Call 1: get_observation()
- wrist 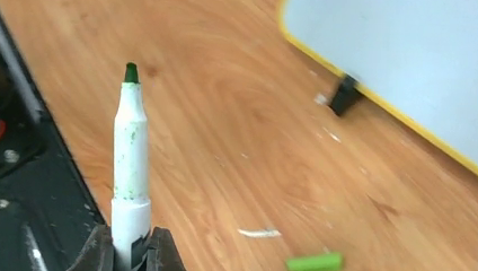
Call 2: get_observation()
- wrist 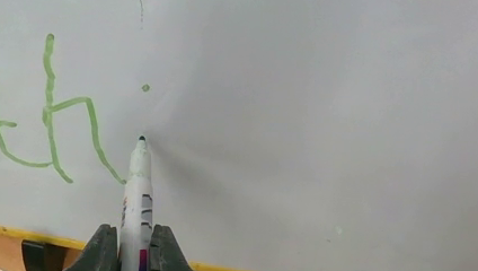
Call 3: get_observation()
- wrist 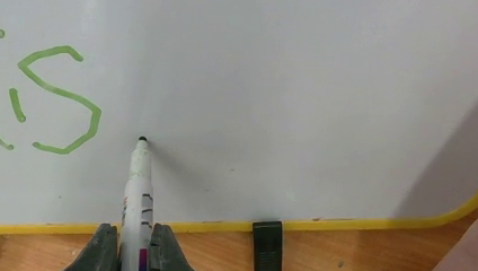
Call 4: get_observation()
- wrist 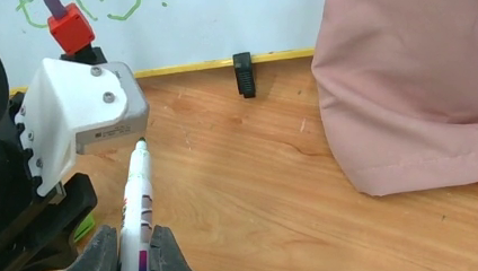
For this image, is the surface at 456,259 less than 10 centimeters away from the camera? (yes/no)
No
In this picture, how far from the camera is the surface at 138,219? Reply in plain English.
Depth: 14.4 centimeters.
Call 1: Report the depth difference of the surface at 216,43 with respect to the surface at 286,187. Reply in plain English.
About 8.6 centimeters further away.
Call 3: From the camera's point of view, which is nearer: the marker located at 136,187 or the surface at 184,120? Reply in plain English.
The nearer one is the marker located at 136,187.
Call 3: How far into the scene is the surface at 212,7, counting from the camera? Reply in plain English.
Close to 16.7 centimeters.
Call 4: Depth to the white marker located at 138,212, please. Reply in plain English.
14.8 centimeters.
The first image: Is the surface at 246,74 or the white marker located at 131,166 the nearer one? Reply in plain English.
The closer one is the white marker located at 131,166.
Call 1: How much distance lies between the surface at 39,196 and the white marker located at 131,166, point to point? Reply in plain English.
That's roughly 38.1 centimeters.
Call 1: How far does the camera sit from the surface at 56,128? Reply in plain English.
The depth is 49.4 centimeters.
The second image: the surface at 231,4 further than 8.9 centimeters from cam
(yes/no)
Yes
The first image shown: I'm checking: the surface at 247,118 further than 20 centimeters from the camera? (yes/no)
Yes
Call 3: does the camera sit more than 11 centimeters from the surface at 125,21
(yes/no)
Yes
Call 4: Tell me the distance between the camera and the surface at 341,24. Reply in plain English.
Estimated at 30.8 centimeters.
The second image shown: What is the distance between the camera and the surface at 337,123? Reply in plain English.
Around 18.8 centimeters.
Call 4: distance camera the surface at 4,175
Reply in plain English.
It's about 24.1 centimeters away.
